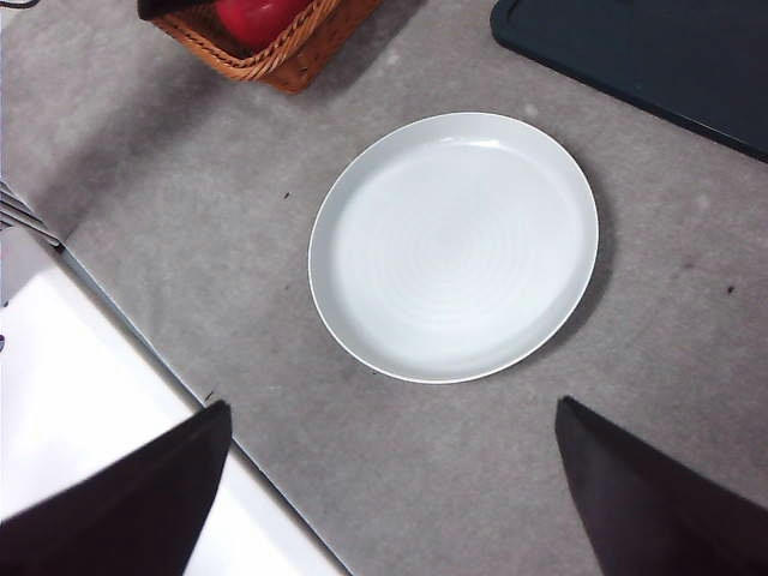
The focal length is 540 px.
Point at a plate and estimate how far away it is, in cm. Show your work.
Position in the image: (454, 240)
Endpoints: (348, 352), (557, 143)
Span in the image = √((557 − 348)² + (352 − 143)²) = 296 px
Actual span ≈ 18.5 cm
Distance from the camera = focal length × actual span / span in the image = 540 × 18.5 / 296 = 33.8 cm
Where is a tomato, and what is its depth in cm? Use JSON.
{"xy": [255, 23], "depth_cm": 42.8}
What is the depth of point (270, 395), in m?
0.364
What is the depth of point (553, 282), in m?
0.324
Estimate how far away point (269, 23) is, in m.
0.427
